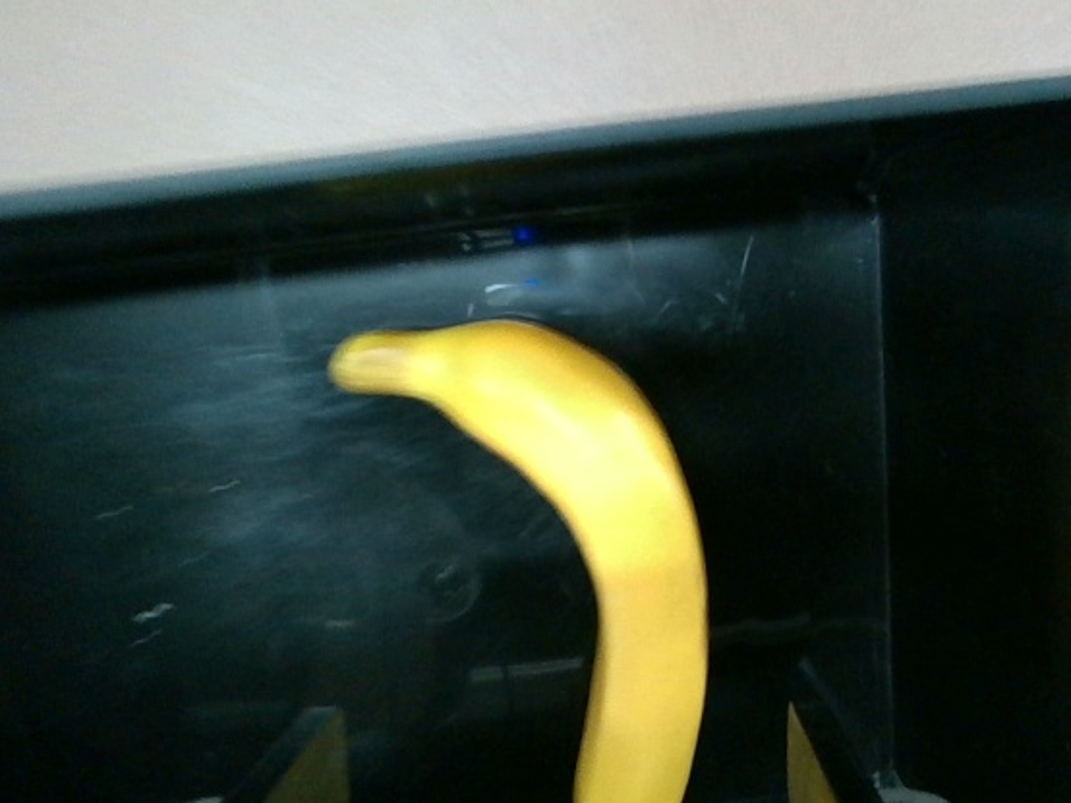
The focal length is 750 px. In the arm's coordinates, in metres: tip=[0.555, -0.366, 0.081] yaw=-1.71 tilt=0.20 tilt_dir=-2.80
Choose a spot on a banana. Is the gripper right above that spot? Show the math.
Banana: at (613, 546)
Where the gripper would land: (562, 560)
Gap right in the image ≈ 0.014 m
Gap up in the image ≈ 0.020 m
Image right, in the arm's axes = (cos(yaw), sin(yaw)) = (cos(-1.71), sin(-1.71)) = (-0.139, -0.990)
Image up, in the arm's axes = (-sin(yaw), cos(yaw)) = (0.990, -0.139)
Move = gap right × image right + gap up × image up = 0.014 × (-0.139, -0.990) + 0.020 × (0.990, -0.139) = (0.018, -0.017) m
New position = tip + move = (0.555, -0.366) + (0.018, -0.017) = (0.573, -0.383) m
Distance to move = √(0.018² + (-0.017)²) = 0.025 m
Lined up (within 0.02 m)? 0.025 ≥ 0.02, so no
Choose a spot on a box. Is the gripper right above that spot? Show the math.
Box: at (1000, 451)
Where the gripper would land: (562, 560)
Gap right in the image ≈ 0.112 m
Gap up in the image ≈ 0.048 m
Image right, in the arm's axes = (cos(yaw), sin(yaw)) = (cos(-1.71), sin(-1.71)) = (-0.139, -0.990)
Image up, in the arm's axes = (-sin(yaw), cos(yaw)) = (0.990, -0.139)
Move = gap right × image right + gap up × image up = 0.112 × (-0.139, -0.990) + 0.048 × (0.990, -0.139) = (0.032, -0.118) m
New position = tip + move = (0.555, -0.366) + (0.032, -0.118) = (0.587, -0.484) m
Distance to move = √(0.032² + (-0.118)²) = 0.122 m
Lined up (within 0.02 m)? 0.122 ≥ 0.02, so no
